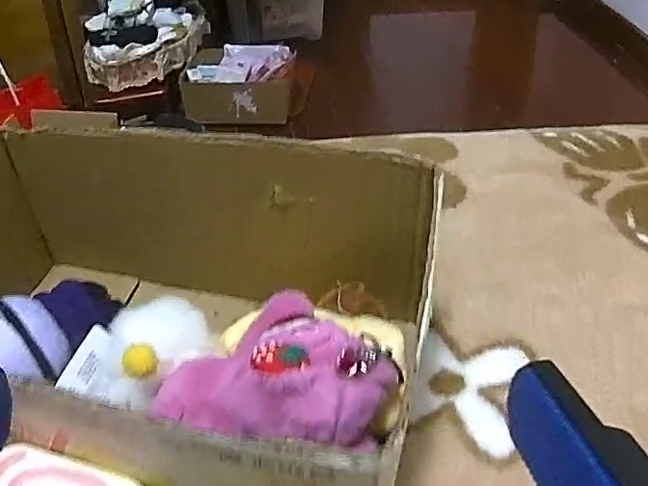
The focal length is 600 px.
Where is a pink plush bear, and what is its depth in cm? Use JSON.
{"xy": [302, 379], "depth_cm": 17.9}
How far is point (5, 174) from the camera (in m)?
0.325
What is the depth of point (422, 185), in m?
0.256
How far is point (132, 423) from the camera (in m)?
0.173
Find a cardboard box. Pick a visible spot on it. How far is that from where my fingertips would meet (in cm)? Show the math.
Where the fingertips would meet: at (265, 359), depth ≈ 12.9 cm
Cardboard box: at (205, 100), depth ≈ 126.7 cm
Ahead = object depth - fingertip depth = 126.7 - 12.9 = 113.8 cm
Right of the fingertips ≈ -11.9 cm
Down from the fingertips ≈ -23.9 cm
Straight-line distance = sqrt(ahead^2 + right^2 + down^2) = sqrt(113.8^2 + (-11.9)^2 + (-23.9)^2) = 116.9 cm
